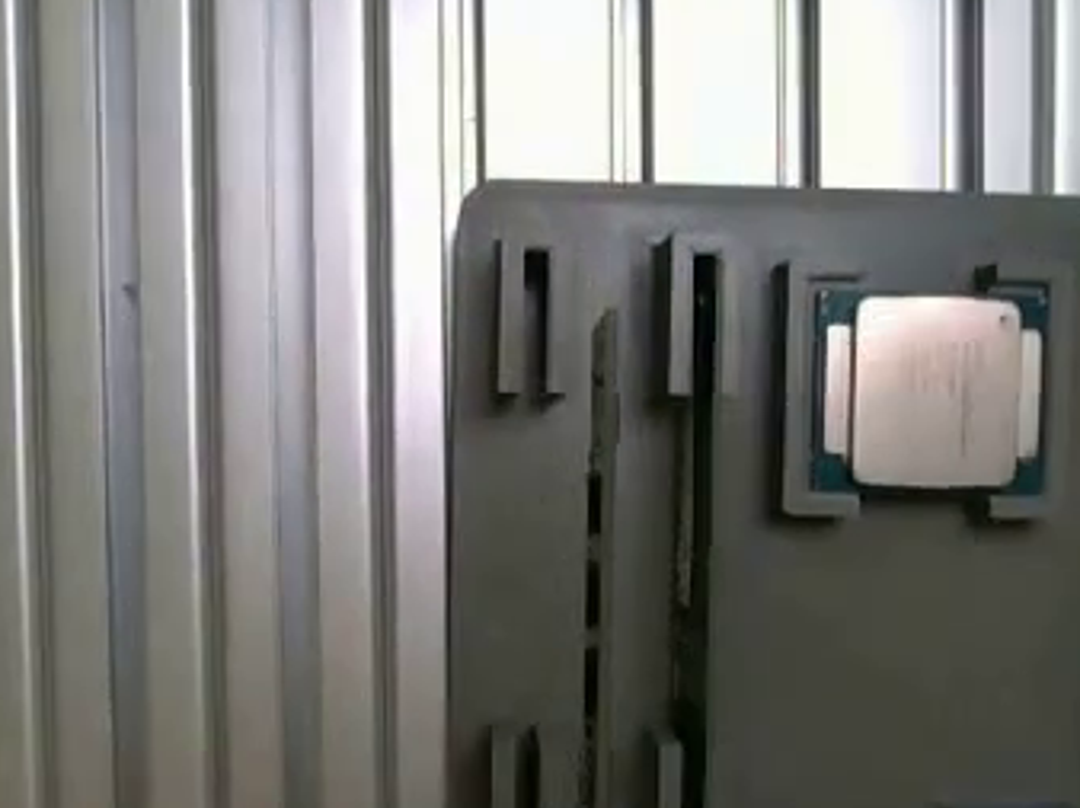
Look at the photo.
Q1. relative to the grey parts holder at (733, 669), is the square silver processor chip left or right in the picture?
A1. right

Q2. Is the square silver processor chip narrower than a width of 0.08 m? Write 1 for yes and 0 for no.
A2. 1

Q3. To get to the square silver processor chip, does the grey parts holder at (733, 669) need to travel up or down in the frame?
A3. up

